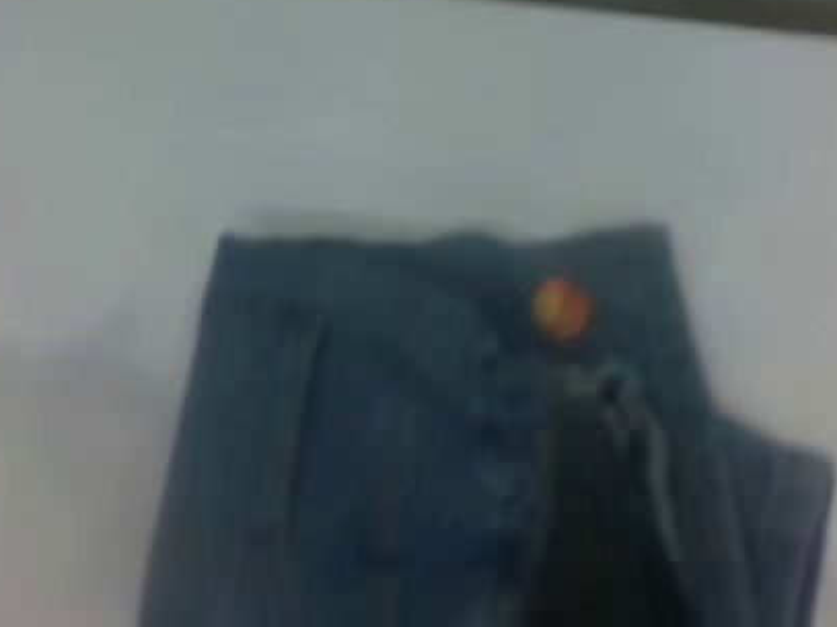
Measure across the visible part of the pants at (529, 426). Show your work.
Real size ≈ 25.5 cm
Opposite edges: (179, 426), (747, 426)
Size in the image = 747 − 179 = 568 px
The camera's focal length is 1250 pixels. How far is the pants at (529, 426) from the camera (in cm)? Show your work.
Depth = focal length × real size ÷ size in the image = 1250 × 25.5 ÷ 568 = 56.1 cm
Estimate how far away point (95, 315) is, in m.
0.67
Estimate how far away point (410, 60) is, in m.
0.68
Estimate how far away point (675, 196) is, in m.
0.61
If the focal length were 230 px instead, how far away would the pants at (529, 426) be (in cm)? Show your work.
Depth = focal length × real size ÷ size in the image = 230 × 25.5 ÷ 568 = 10.3 cm
